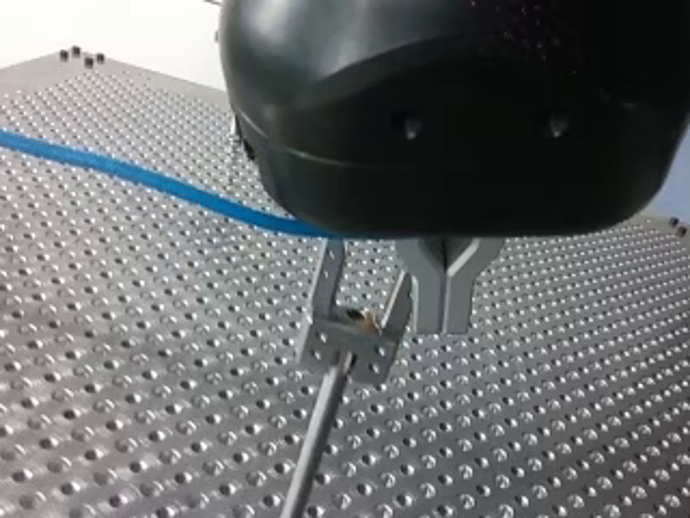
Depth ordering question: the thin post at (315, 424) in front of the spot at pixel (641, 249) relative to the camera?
Yes

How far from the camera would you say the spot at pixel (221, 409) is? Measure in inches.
The spot at pixel (221, 409) sits about 13.2 inches away.

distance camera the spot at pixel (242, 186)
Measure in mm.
It's 595 millimetres away.

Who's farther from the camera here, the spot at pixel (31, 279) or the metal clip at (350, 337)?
The spot at pixel (31, 279) is the more distant one.

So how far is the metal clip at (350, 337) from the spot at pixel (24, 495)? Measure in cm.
My estimate is 16.1 centimetres.

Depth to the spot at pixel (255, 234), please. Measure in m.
About 0.517 metres.

